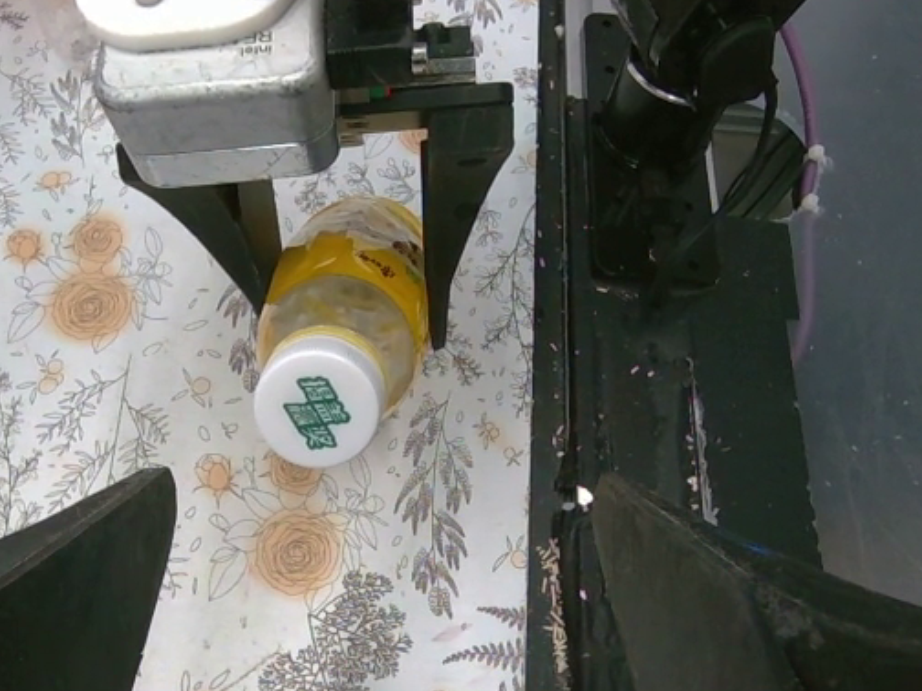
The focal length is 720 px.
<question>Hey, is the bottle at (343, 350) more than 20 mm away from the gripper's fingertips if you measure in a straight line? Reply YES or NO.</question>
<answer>YES</answer>
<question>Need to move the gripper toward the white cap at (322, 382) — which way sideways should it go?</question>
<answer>left</answer>
